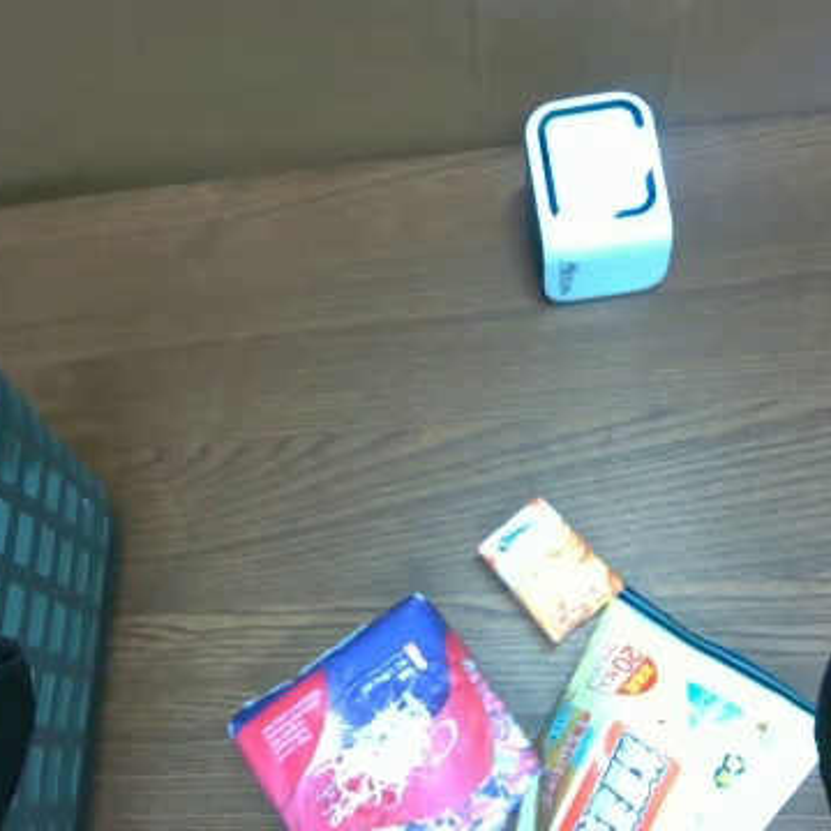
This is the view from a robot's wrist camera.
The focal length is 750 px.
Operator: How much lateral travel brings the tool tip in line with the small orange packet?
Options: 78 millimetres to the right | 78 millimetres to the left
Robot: 78 millimetres to the right
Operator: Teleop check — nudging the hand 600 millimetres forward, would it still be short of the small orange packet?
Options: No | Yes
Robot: No
